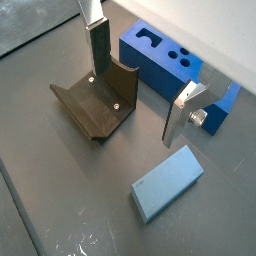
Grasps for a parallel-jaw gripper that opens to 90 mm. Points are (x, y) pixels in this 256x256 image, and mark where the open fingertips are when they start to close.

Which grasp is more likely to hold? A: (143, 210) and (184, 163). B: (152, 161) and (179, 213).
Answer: B

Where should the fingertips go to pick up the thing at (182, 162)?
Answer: [[153, 162], [179, 209]]

